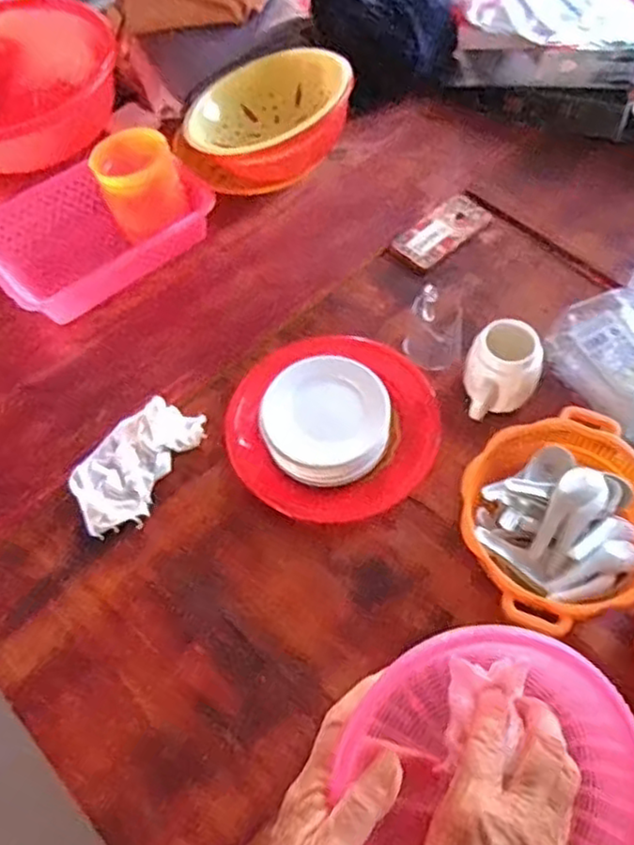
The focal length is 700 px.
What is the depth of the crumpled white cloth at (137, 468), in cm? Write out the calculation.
Endpoints: (176, 407), (87, 532)
True size ≈ 18.9 cm
Size in the image = √((176 − 87)² + (532 − 407)²) = 153 px
Distance = focal length × true size / size in the image = 700 × 18.9 / 153 = 86.5 cm
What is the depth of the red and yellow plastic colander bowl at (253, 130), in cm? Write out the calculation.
Endpoints: (181, 122), (346, 122)
True size ≈ 25.6 cm
Size in the image = 346 − 181 = 165 px
Distance = focal length × true size / size in the image = 700 × 25.6 / 165 = 108.6 cm
